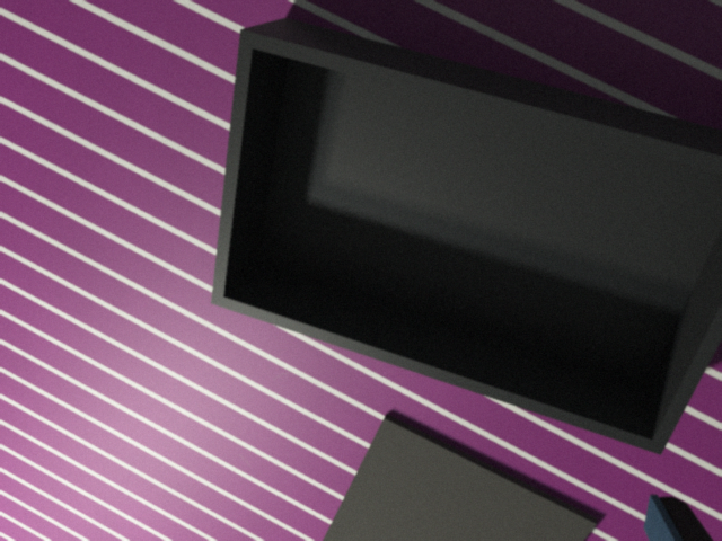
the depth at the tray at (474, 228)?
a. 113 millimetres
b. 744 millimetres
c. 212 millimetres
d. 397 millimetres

c

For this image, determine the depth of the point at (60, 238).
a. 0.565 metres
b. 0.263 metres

b

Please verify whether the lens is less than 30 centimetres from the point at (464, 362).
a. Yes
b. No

a

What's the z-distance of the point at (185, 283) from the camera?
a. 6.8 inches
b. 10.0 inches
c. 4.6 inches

b

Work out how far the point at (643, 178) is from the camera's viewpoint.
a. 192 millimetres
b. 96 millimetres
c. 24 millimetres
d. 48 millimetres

a

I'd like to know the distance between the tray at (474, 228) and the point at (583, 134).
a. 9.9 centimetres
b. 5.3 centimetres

b

